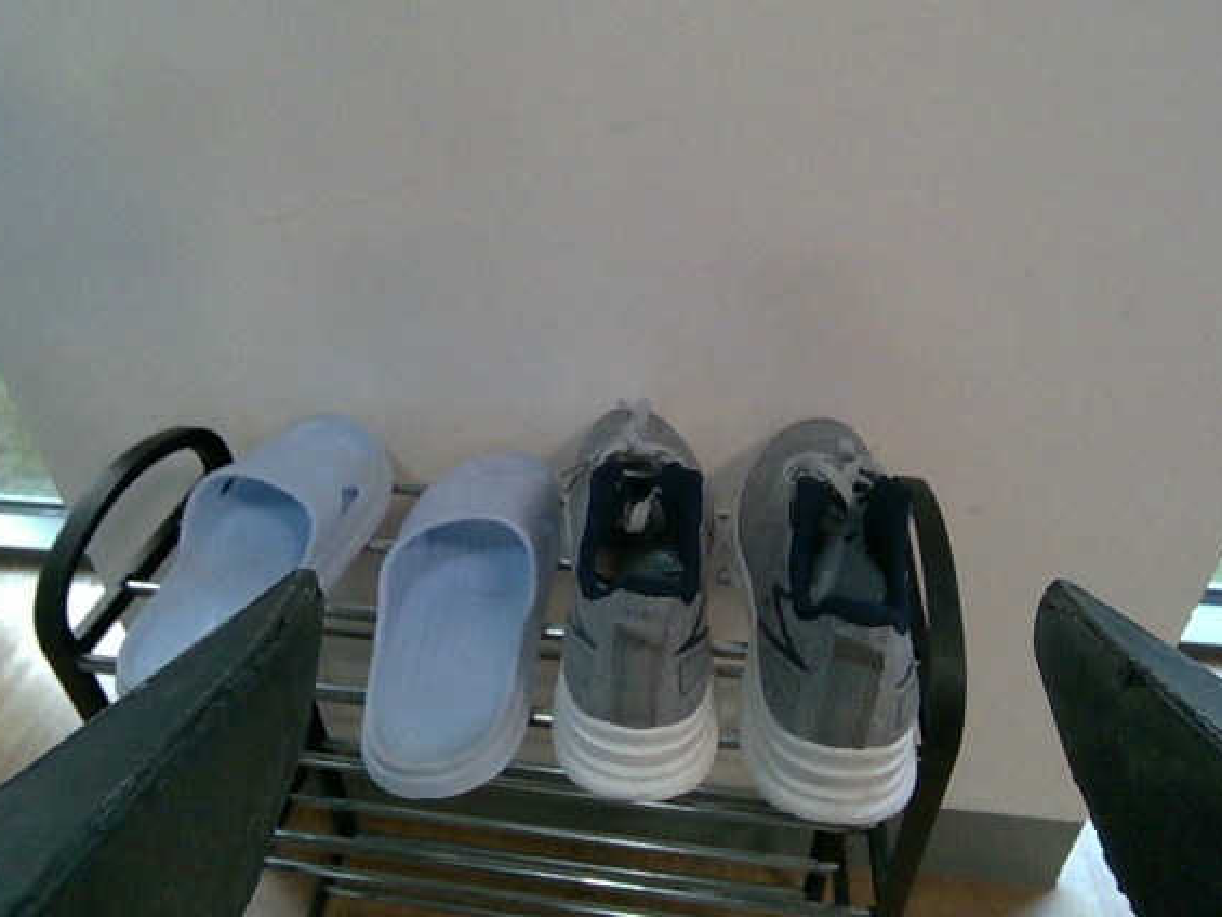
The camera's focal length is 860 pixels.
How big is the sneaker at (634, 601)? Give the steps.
Actual size ≈ 23.7 cm
Edges: (634, 407), (634, 799)
Size in the image = 799 - 407 = 392 px
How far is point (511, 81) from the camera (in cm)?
48.5
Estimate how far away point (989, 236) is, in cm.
49.7
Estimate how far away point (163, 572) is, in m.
0.65
